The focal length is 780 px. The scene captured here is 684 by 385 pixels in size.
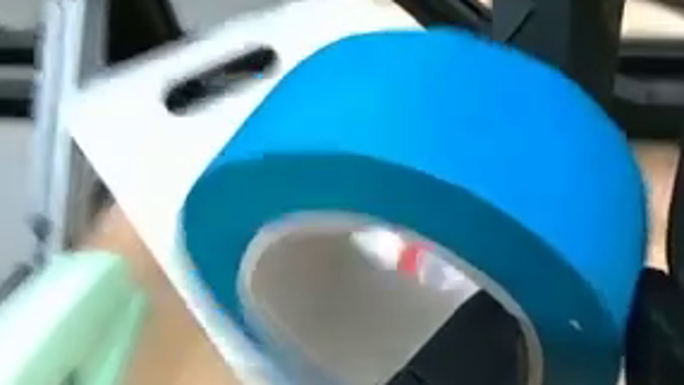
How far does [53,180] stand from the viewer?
1.318 ft

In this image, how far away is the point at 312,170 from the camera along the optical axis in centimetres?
8.7

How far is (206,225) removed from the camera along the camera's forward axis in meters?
0.100

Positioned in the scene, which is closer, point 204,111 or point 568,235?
point 568,235

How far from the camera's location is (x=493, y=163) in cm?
8.3

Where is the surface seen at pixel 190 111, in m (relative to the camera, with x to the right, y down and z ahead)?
(-0.067, -0.038, 0.373)

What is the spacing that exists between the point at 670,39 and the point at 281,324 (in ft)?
1.149

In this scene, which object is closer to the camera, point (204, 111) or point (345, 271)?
point (345, 271)

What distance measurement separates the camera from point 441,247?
3.35 inches

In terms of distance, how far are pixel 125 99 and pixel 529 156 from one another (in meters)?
0.300

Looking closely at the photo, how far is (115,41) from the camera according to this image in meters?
0.429

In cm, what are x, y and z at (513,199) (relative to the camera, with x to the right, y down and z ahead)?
(1.8, 0.1, 8.1)

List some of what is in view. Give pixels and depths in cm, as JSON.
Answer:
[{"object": "blue tape roll", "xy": [424, 223], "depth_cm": 8.4}]

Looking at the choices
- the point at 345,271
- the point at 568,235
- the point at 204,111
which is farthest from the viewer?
the point at 204,111

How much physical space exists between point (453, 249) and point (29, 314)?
25.7 centimetres

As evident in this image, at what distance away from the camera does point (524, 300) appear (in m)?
0.086

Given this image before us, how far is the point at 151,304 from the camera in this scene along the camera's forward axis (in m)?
0.356

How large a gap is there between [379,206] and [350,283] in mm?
35
